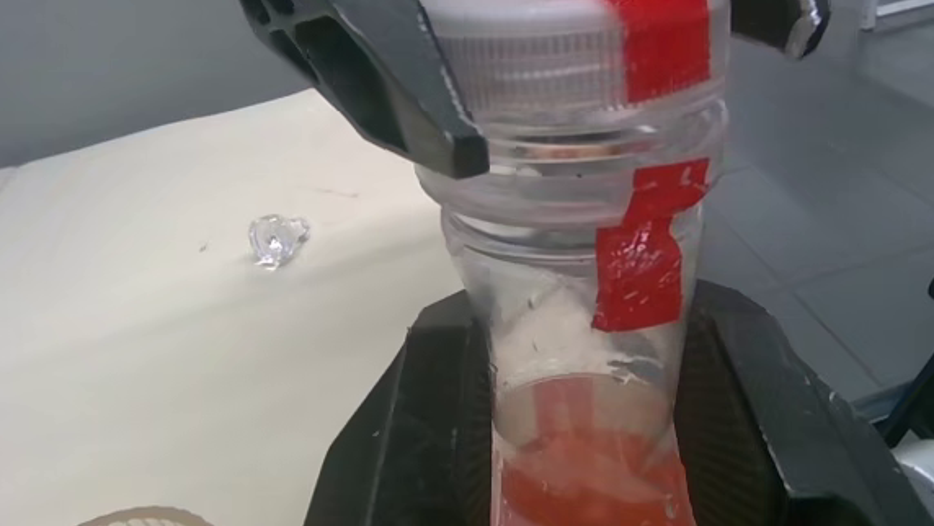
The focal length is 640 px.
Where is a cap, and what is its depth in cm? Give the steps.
Pixel: (554, 41)
Opposite edges: (440, 42), (727, 42)
Size in pixels = 727 - 440 = 287 px
Actual size ≈ 2.9 cm
Depth = focal length × actual size / size in pixels = 640 × 2.9 / 287 = 6.5 cm
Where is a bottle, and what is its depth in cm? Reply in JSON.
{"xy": [587, 61], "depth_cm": 6.0}
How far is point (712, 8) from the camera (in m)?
0.063
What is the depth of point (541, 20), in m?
0.059
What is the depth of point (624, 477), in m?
0.087
